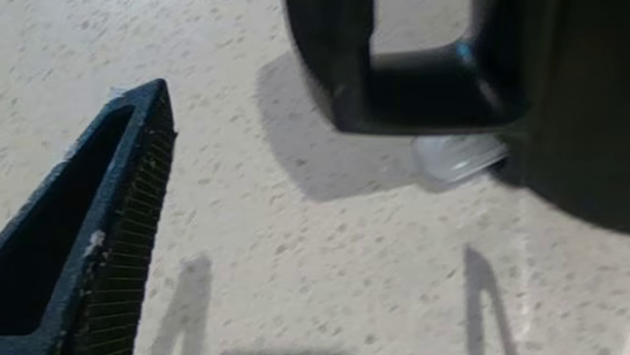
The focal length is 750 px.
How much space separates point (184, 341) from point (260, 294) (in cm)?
3.0

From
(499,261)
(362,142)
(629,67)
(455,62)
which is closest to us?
(629,67)

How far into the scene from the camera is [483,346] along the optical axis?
236mm

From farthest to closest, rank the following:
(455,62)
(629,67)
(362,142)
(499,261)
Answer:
1. (362,142)
2. (499,261)
3. (455,62)
4. (629,67)

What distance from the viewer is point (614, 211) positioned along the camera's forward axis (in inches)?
9.35

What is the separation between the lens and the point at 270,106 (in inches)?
11.76

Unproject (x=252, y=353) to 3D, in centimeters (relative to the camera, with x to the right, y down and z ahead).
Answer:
(-2.1, 5.8, 25.0)

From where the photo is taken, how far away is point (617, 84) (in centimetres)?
19.2

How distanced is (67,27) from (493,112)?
21.7cm

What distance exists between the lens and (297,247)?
0.266m

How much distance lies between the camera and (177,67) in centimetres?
31.8

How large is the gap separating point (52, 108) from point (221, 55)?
7.6 centimetres

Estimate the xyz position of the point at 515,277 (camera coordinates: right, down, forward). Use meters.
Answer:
(0.067, 0.033, 0.245)

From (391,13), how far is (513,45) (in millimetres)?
117

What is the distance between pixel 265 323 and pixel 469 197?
84 millimetres

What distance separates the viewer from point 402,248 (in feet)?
0.845

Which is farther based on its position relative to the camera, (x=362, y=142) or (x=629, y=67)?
(x=362, y=142)

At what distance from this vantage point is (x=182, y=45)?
0.325 m

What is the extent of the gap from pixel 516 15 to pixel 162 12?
193mm

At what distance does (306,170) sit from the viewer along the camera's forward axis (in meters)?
0.281

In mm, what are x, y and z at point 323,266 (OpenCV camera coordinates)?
(3, 31, 260)

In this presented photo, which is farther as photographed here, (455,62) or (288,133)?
(288,133)

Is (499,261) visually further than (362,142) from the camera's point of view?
No
